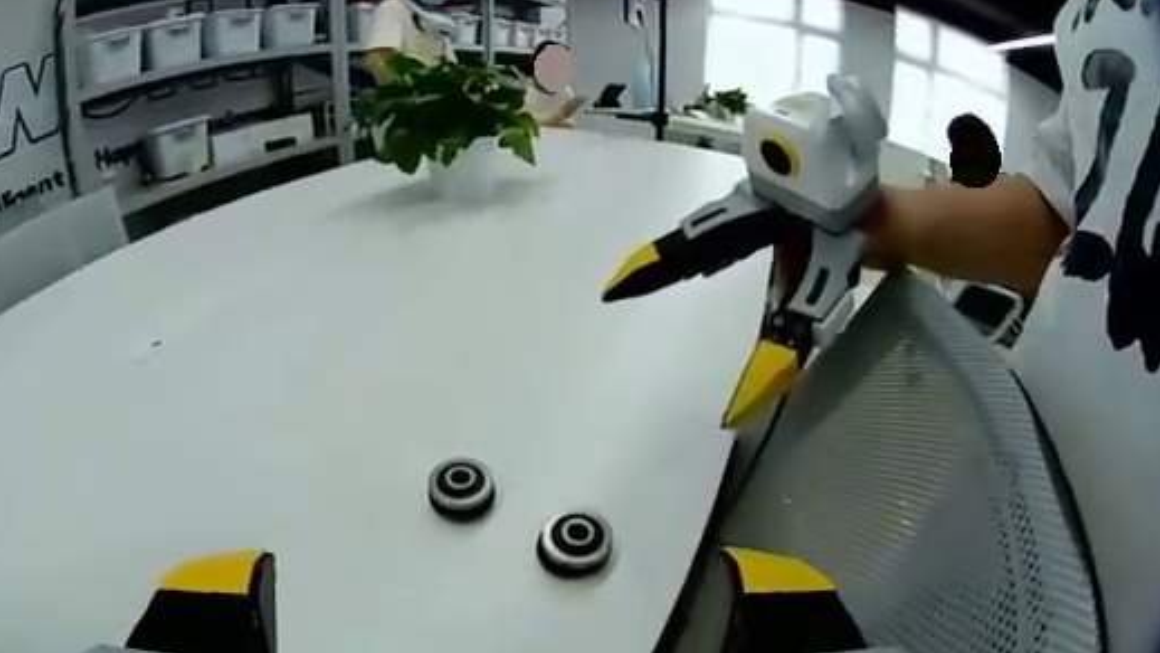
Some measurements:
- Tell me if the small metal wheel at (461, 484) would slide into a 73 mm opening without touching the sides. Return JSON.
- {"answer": true}
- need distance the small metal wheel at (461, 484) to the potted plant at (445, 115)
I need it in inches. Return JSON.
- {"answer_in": 28.5}
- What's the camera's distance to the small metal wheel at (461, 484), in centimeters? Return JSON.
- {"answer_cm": 29.0}
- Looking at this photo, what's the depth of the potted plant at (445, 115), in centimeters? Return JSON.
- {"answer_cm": 79.7}
